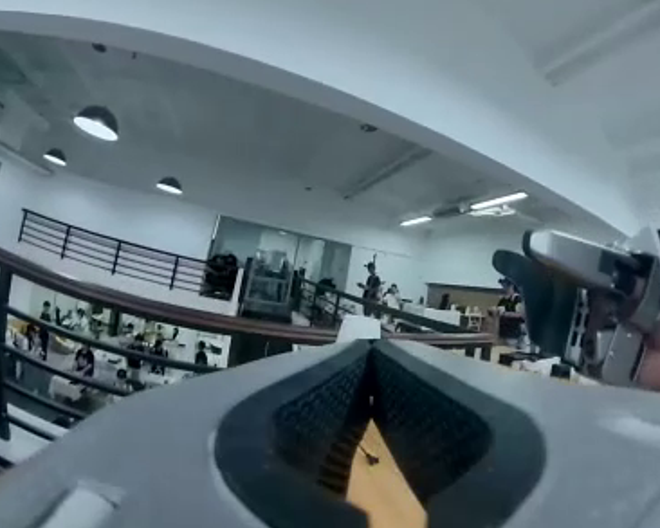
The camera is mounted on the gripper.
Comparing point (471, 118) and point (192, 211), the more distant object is point (192, 211).
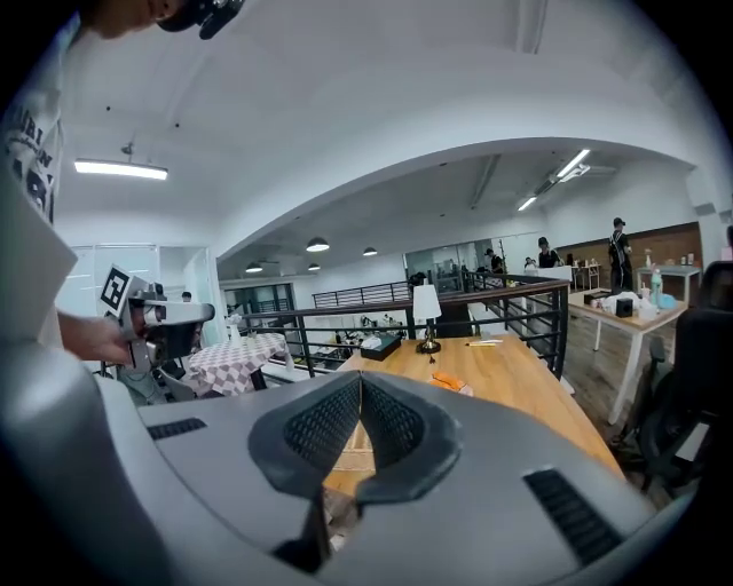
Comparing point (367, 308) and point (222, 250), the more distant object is point (222, 250).
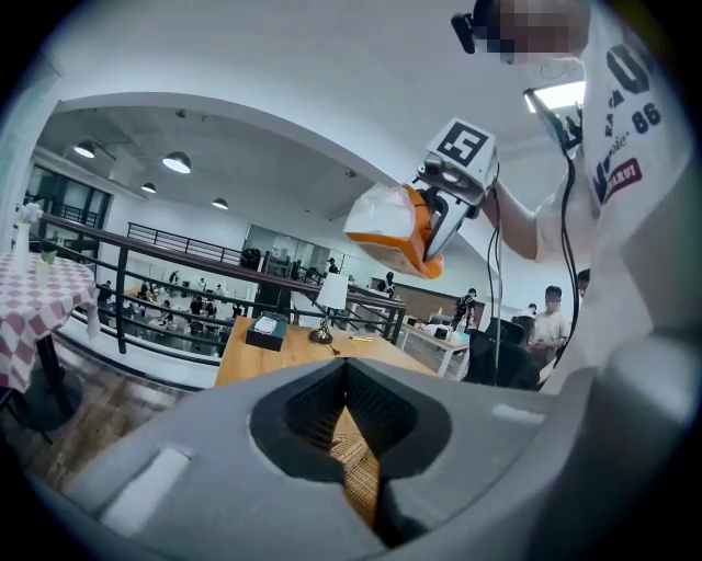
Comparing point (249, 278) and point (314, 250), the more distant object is point (314, 250).
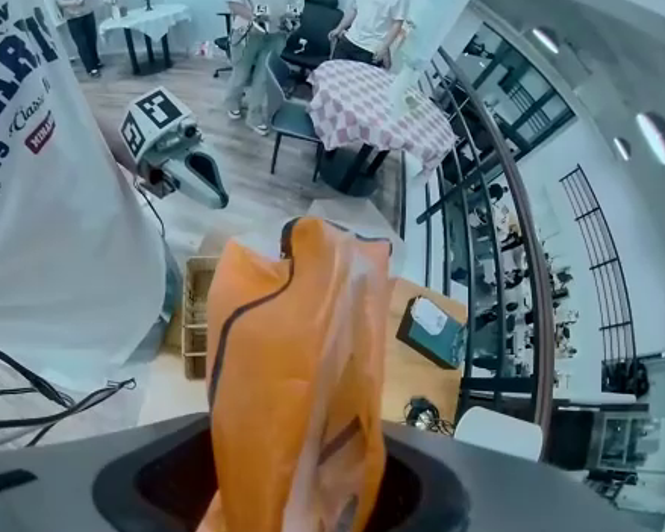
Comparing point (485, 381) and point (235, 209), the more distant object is point (235, 209).
